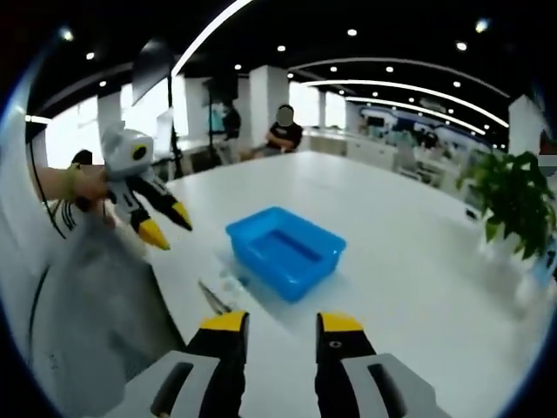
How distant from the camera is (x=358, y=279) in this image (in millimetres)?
273

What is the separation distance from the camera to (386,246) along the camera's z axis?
0.343m

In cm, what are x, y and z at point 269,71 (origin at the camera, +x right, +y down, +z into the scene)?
(-21.9, -292.5, 268.1)

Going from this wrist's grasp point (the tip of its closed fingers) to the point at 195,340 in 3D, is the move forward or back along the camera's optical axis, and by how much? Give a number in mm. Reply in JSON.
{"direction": "back", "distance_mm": 59}

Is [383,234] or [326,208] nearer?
[383,234]

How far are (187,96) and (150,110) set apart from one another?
0.845 meters

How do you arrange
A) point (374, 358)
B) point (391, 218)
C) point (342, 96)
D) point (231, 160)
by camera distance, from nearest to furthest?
1. point (374, 358)
2. point (391, 218)
3. point (231, 160)
4. point (342, 96)

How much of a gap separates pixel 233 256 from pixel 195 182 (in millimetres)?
507

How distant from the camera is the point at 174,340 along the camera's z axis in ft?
0.634

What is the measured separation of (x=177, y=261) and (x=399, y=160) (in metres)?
2.050

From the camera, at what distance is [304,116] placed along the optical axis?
4.475 metres

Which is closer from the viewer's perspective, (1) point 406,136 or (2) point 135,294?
(2) point 135,294

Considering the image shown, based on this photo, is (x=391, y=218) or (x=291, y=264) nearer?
(x=291, y=264)

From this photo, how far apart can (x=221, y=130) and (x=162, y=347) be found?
2.028 metres

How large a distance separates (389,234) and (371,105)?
5.809m

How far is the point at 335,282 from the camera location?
0.272 metres

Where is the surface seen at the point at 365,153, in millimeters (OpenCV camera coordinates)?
(1205, -985, 2303)

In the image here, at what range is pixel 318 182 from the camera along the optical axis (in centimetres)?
66.9

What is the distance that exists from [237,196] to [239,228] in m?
0.254

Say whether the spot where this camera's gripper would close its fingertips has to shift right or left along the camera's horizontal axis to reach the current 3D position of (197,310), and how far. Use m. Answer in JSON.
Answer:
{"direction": "left", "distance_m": 0.122}

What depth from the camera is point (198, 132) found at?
3414mm

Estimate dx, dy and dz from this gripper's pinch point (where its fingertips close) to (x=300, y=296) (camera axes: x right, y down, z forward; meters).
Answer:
(0.024, 0.041, 0.116)

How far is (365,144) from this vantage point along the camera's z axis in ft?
7.348

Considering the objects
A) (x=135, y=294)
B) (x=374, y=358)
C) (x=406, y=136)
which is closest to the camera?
(x=374, y=358)

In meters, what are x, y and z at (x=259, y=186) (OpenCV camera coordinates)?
(-0.072, -0.124, 0.624)

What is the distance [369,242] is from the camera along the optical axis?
358 millimetres

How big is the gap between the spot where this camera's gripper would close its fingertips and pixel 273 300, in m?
0.129
